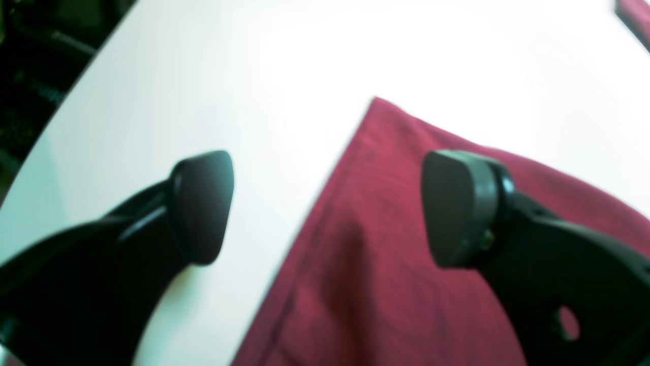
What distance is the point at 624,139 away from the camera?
0.611 ft

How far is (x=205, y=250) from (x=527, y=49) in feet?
0.82

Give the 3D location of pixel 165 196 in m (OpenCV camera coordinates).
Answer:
(-0.042, 0.003, 0.071)

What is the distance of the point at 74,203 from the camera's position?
174 mm

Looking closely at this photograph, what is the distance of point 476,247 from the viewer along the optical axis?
0.07 m

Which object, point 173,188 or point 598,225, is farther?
point 598,225

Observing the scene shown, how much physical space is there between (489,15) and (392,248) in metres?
0.19

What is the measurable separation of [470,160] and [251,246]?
0.447 feet

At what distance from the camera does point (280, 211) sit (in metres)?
0.17

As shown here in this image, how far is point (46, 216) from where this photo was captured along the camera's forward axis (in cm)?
17.2

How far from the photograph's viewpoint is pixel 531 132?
0.614 ft

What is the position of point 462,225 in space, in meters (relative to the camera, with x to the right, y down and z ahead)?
(0.035, 0.010, 0.073)

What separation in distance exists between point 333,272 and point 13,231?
20.3cm

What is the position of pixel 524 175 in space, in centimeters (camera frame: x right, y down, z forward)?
(12.8, -0.7, 18.1)

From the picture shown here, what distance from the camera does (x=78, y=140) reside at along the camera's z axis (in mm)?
183

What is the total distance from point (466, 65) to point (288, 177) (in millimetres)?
151

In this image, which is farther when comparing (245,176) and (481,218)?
(245,176)

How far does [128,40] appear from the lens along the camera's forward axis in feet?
0.66

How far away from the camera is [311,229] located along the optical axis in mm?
172

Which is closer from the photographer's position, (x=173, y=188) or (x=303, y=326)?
(x=173, y=188)

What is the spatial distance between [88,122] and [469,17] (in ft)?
0.93
